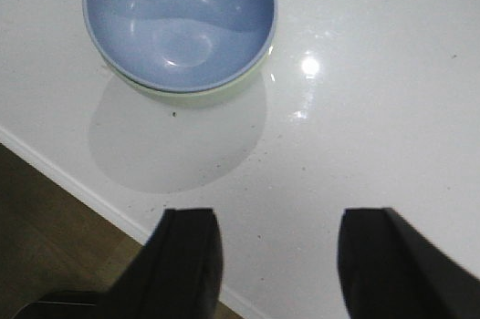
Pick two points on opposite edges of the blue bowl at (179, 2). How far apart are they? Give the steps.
Real size ≈ 13.4 cm
Edge pixels: (83, 6), (276, 6)
Size in pixels = 276 - 83 = 193 px
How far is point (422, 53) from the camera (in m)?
0.39
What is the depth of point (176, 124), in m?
0.36
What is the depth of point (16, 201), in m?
1.14
